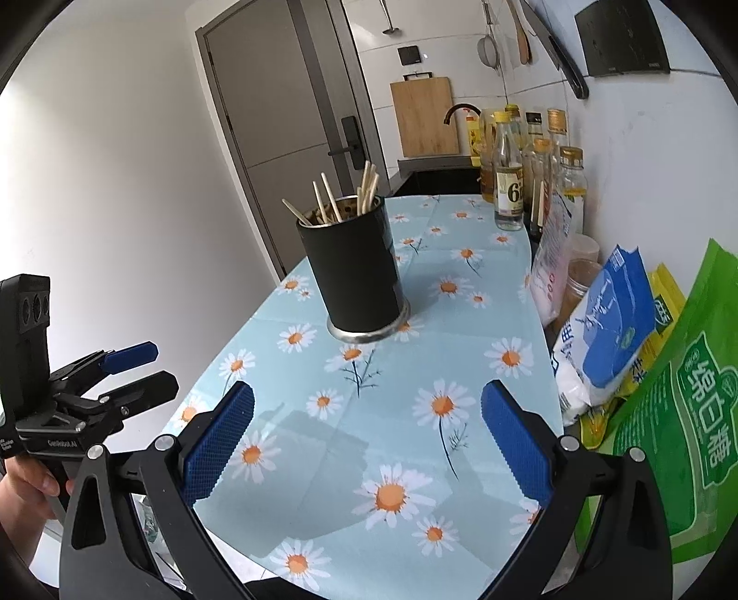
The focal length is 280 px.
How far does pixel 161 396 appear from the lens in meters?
0.13

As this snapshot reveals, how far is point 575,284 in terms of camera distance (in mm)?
237

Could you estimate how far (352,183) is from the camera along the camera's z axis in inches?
53.76

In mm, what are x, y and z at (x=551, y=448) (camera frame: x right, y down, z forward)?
(54, 42, 62)

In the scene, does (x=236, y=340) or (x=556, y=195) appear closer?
(x=556, y=195)

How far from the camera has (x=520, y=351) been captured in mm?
289

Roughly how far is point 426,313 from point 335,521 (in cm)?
28.0

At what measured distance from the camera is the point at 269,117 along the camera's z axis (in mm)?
1226

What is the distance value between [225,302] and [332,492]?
5.287ft

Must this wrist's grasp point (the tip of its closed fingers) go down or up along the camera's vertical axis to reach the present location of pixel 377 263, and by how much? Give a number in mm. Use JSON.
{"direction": "up", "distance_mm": 84}

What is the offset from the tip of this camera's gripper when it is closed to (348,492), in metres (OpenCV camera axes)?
(-0.016, 0.129, 0.084)

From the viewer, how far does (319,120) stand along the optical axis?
117.8 cm

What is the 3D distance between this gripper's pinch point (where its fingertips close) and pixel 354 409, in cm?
17.4

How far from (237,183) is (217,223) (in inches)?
11.70

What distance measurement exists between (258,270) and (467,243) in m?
1.62

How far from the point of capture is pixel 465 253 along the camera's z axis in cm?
48.4

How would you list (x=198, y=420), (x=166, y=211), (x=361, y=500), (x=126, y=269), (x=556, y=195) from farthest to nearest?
(x=166, y=211), (x=126, y=269), (x=556, y=195), (x=361, y=500), (x=198, y=420)

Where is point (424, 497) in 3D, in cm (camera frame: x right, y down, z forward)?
(4.9, 16.0, 19.5)

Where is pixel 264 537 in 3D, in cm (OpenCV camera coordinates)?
(-9.3, 21.1, 18.1)

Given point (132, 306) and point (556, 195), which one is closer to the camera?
point (556, 195)

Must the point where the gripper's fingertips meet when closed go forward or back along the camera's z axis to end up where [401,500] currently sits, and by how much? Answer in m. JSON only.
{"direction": "forward", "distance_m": 0.068}

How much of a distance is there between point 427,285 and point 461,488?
304mm

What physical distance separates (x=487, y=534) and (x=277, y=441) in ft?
0.74

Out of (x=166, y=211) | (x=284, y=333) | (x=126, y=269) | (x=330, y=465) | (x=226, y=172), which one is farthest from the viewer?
(x=226, y=172)

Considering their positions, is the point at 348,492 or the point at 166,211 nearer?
the point at 348,492

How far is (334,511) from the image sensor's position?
0.655ft

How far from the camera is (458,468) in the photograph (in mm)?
209
